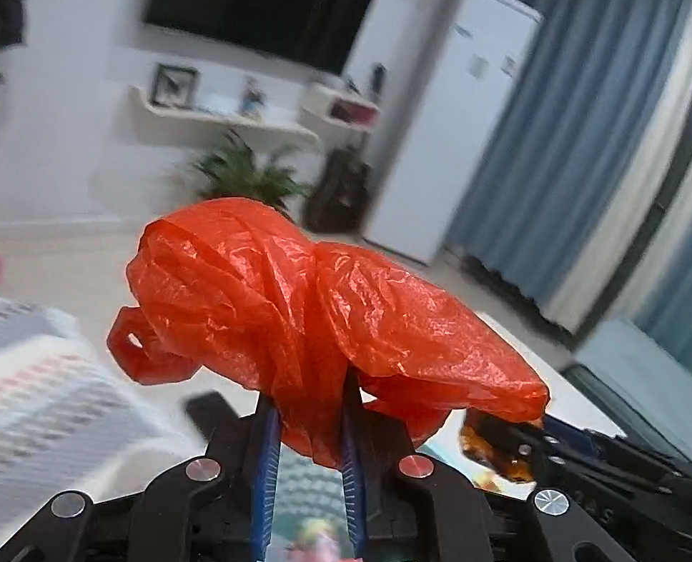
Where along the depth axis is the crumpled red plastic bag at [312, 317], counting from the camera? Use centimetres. around 10.7 cm
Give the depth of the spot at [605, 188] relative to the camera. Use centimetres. around 223.4 cm
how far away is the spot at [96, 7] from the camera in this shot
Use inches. around 45.9 in
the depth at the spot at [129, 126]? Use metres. around 1.556 m
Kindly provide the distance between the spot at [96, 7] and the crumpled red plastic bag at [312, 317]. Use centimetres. around 169.6 cm
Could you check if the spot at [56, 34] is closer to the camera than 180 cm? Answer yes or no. yes
